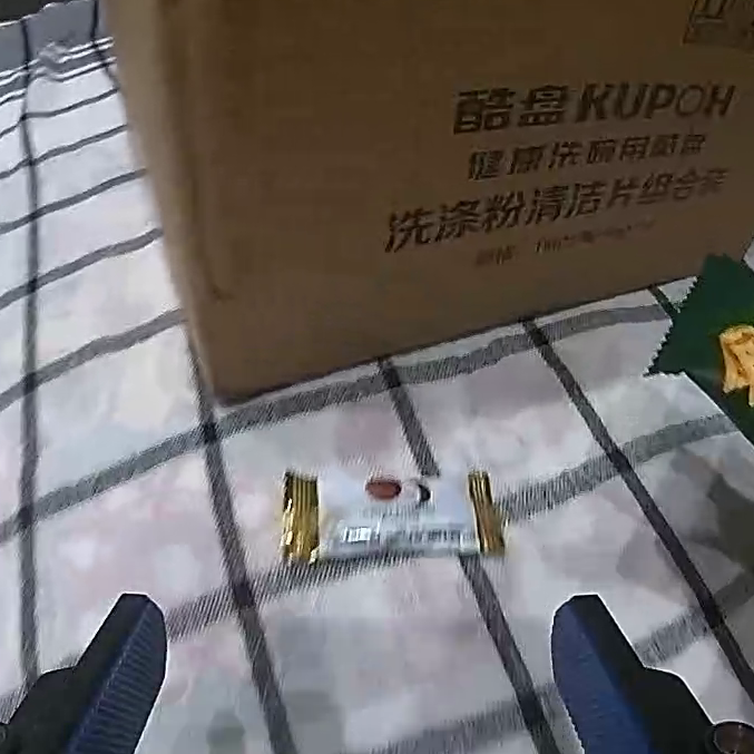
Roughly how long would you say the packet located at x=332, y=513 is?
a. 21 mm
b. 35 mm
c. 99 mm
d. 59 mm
d
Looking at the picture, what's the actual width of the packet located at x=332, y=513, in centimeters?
2.0 cm
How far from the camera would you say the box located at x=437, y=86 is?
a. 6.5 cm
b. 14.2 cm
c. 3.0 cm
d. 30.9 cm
b
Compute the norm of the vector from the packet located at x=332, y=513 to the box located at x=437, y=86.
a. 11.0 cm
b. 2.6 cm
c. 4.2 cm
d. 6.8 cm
a
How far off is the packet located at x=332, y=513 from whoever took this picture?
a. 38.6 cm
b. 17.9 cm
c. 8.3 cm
b
